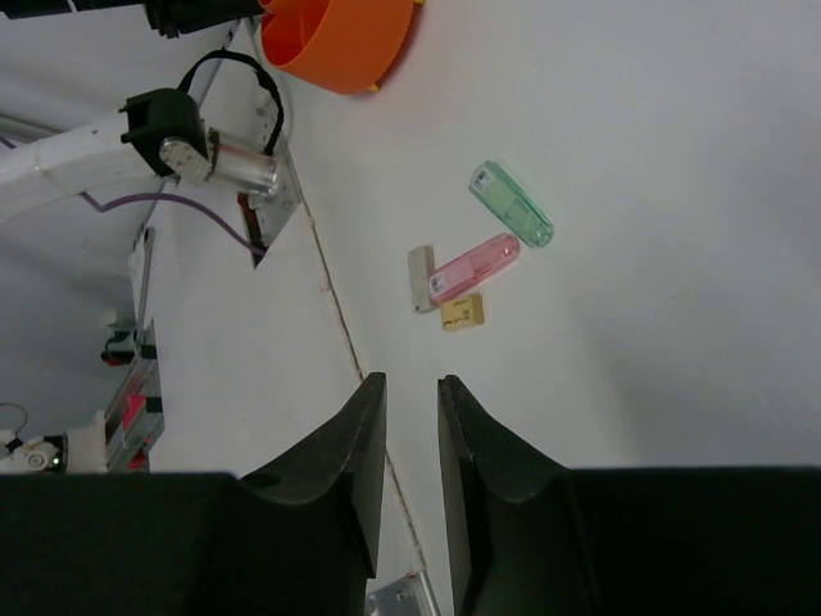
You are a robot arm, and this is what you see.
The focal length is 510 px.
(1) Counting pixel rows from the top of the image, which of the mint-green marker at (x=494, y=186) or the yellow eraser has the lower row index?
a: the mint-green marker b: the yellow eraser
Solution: a: the mint-green marker
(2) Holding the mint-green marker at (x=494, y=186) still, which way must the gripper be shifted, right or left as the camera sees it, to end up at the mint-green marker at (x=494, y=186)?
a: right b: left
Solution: a: right
